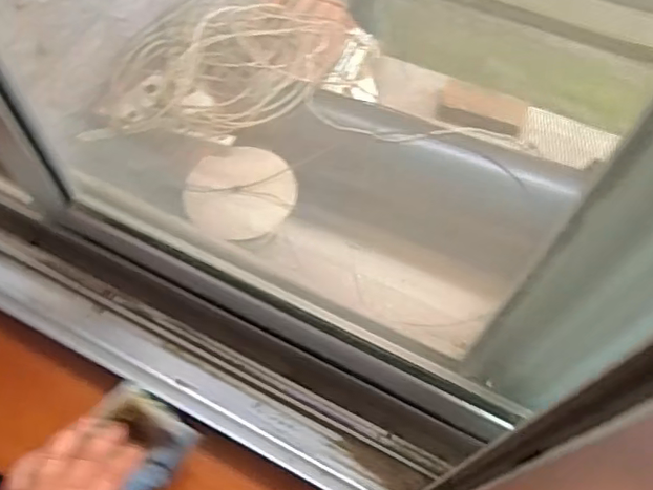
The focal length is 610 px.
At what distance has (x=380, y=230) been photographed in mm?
1522

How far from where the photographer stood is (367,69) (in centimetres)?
174.4

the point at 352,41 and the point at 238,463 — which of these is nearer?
the point at 238,463

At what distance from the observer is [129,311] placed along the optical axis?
0.55 meters

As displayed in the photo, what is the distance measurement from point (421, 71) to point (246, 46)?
51.2 centimetres

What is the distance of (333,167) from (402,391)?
3.380 feet

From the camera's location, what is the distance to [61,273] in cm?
57.2

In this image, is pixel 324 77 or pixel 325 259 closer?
pixel 325 259

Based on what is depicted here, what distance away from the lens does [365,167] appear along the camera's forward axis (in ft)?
4.88

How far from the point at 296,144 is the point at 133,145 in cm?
41.8

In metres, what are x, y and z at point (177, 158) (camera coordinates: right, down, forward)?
(-0.392, -0.226, 1.560)

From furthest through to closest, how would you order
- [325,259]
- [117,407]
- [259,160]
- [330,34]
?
[330,34] > [325,259] > [259,160] > [117,407]

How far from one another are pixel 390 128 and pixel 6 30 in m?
0.91

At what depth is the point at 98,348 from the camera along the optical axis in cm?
53.1

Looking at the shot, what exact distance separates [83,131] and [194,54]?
1.093ft

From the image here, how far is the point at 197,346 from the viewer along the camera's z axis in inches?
21.24

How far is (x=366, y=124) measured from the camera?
5.050 feet

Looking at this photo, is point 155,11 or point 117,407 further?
point 155,11

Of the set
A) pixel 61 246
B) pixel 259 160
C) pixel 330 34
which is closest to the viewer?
pixel 61 246

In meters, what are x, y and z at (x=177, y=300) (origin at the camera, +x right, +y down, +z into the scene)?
(-0.141, 0.052, 0.565)

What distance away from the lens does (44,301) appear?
556 mm

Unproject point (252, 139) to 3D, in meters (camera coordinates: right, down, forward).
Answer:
(-0.182, -0.255, 1.448)

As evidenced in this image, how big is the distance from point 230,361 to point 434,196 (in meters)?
1.02
